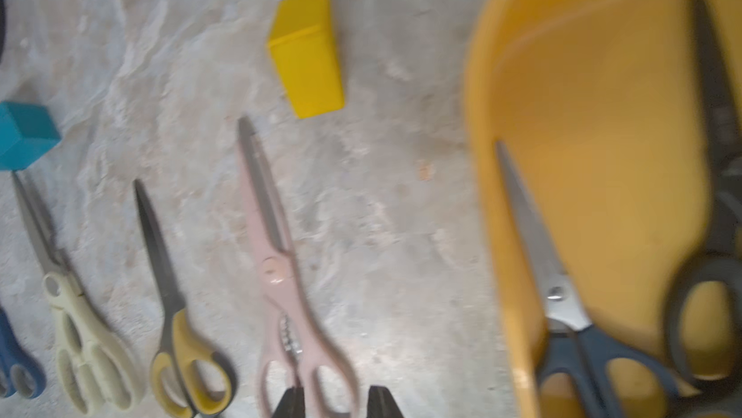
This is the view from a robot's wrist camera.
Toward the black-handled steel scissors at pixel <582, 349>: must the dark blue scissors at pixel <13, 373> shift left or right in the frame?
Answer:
Right
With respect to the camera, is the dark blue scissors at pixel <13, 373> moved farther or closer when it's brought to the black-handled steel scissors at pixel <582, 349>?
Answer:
Closer
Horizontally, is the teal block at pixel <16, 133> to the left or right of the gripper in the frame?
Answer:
Left
